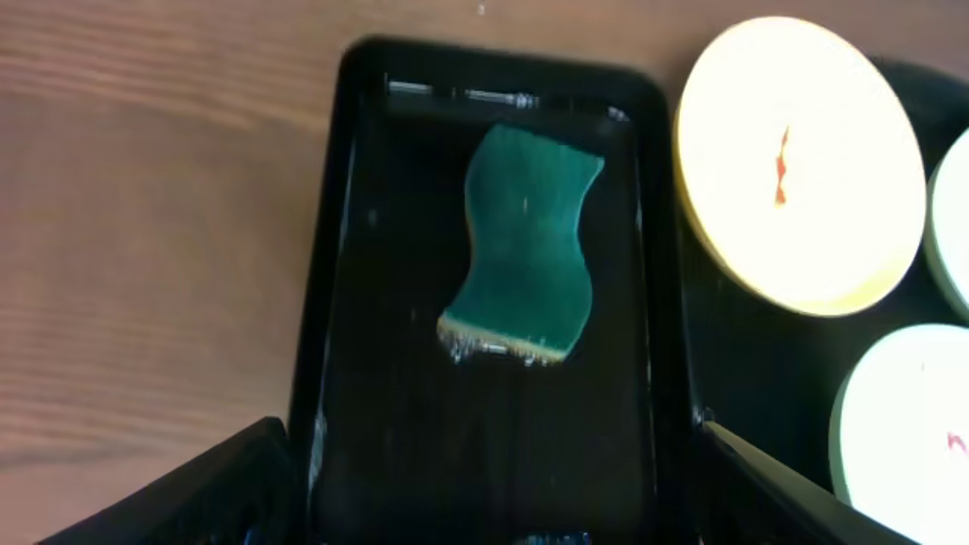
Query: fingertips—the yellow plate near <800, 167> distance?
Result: About 31.2 cm from the yellow plate near <800, 167>.
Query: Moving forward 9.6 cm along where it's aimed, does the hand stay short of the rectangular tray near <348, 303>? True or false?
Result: True.
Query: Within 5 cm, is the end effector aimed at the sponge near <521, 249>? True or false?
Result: True.
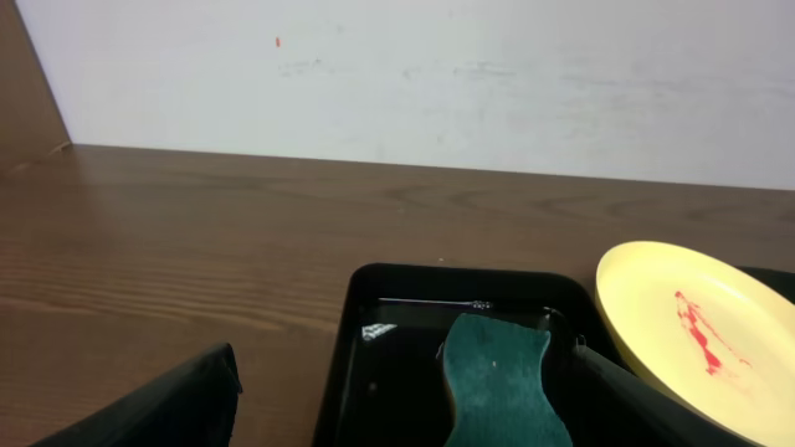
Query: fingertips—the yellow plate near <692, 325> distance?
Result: About 32.0 cm from the yellow plate near <692, 325>.
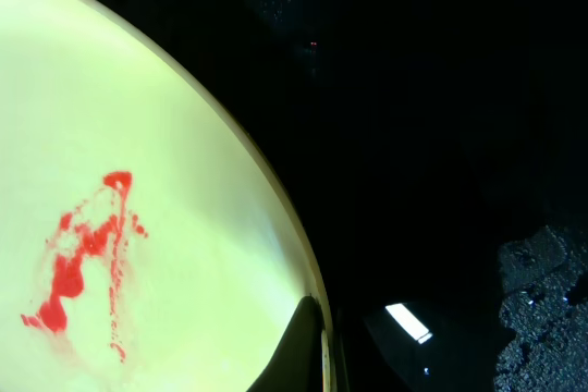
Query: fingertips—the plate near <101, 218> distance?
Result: About 7.0 cm from the plate near <101, 218>.
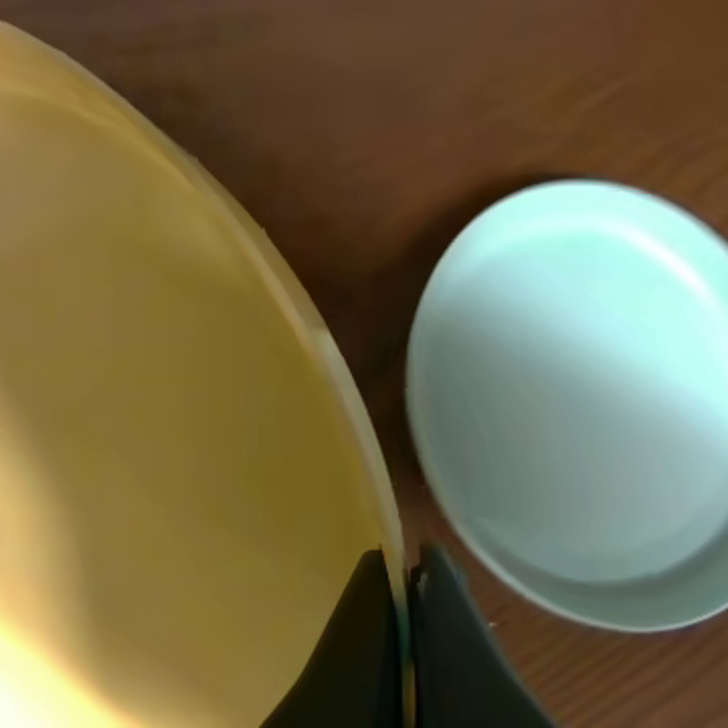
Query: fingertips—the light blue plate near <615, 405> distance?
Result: About 21.9 cm from the light blue plate.
